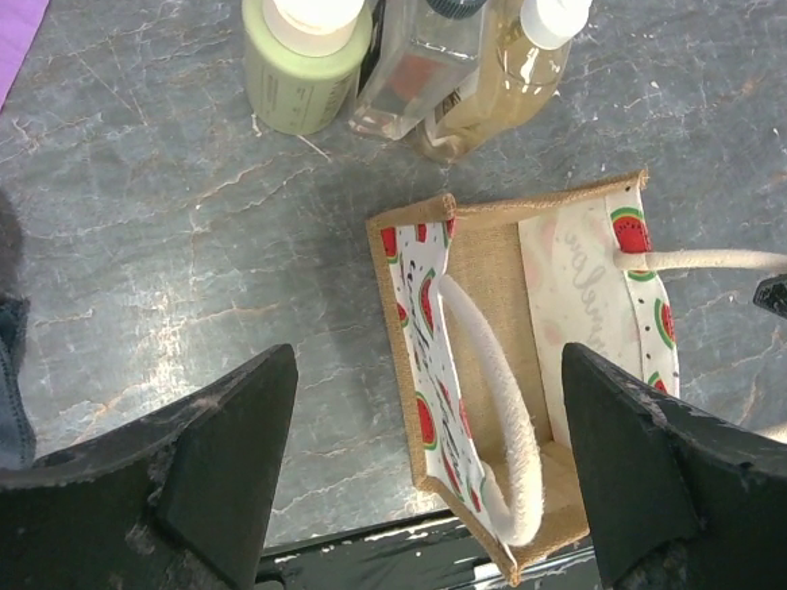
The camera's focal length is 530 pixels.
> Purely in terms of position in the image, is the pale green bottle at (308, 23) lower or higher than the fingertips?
Higher
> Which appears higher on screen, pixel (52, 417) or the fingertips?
The fingertips
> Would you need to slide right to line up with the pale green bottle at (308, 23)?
No
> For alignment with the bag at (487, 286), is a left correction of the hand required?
No
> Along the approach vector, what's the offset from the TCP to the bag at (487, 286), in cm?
20.0 cm
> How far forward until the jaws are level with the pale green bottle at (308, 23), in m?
0.174 m
